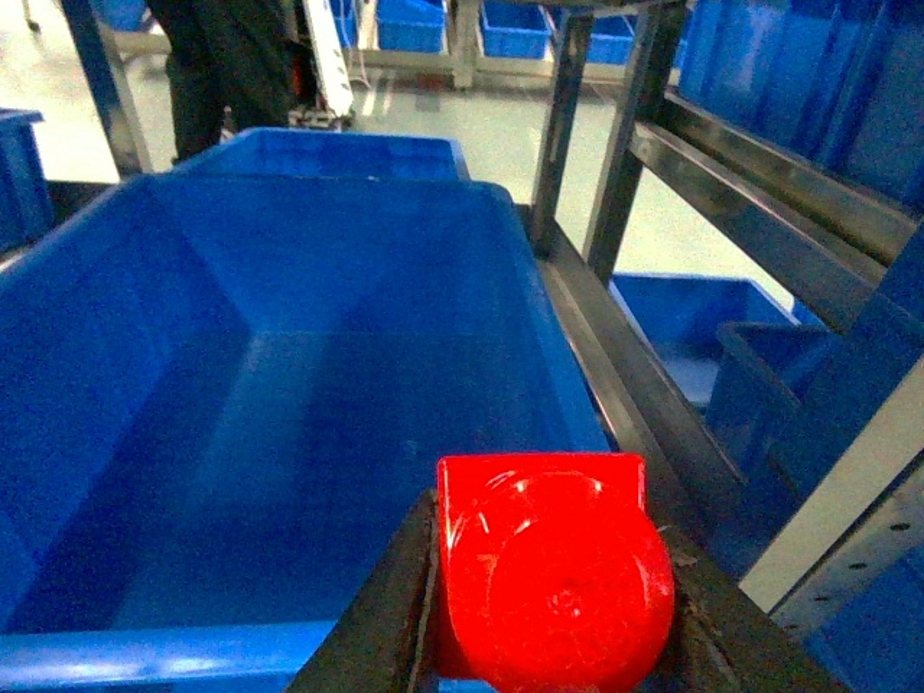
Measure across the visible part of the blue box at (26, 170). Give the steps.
Actual span ≈ 19.3 cm
Opposite edges: (26, 111), (26, 241)
Span in pixels = 241 − 111 = 130 px
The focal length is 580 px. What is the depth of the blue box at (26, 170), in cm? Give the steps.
Depth = focal length × actual span ÷ span in pixels = 580 × 19.3 ÷ 130 = 86.1 cm
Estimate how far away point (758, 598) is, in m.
0.343
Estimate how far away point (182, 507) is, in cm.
43.2
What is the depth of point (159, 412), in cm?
50.0
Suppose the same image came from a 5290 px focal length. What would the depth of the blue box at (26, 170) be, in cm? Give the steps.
Depth = focal length × actual span ÷ span in pixels = 5290 × 19.3 ÷ 130 = 785.4 cm
